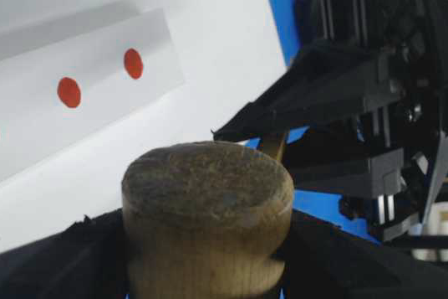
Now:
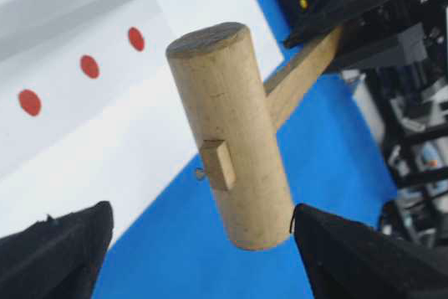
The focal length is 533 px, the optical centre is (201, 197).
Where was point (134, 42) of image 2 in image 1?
[130, 68]
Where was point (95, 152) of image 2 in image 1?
[57, 194]
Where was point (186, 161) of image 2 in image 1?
hidden
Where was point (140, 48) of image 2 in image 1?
[136, 76]
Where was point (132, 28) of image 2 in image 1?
[130, 50]
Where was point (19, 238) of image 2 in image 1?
on the gripper
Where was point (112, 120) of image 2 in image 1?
[86, 156]
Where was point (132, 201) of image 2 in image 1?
hidden
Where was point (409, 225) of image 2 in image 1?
hidden
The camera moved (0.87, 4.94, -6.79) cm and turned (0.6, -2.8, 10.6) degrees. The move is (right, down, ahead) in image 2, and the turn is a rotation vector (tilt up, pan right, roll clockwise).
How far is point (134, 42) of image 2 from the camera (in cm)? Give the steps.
Same point in image 1: (130, 68)
Lens distortion: small
With the camera's turn undone = (130, 68) rotated by (-0.6, 2.8, -10.6) degrees = (135, 87)
Parallax in y = 87 - 42 = 45 px
Pixels from centre = 87 - 197 = -110 px
Depth = (focal length * move down - pixels from centre * move ahead) / parallax = (533 * 4.94 - (-110) * (-6.79)) / 45 = (2633.02 - 746.9) / 45 = 1886.12 / 45 = 41.9 cm
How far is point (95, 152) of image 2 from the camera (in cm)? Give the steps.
Same point in image 1: (57, 194)
Lens distortion: small
With the camera's turn undone = (57, 194) rotated by (-0.6, 2.8, -10.6) degrees = (87, 223)
Parallax in y = 223 - 152 = 71 px
Pixels from centre = 223 - 197 = 26 px
Depth = (focal length * move down - pixels from centre * move ahead) / parallax = (533 * 4.94 - 26 * (-6.79)) / 71 = (2633.02 - (-176.54)) / 71 = 2809.56 / 71 = 39.6 cm
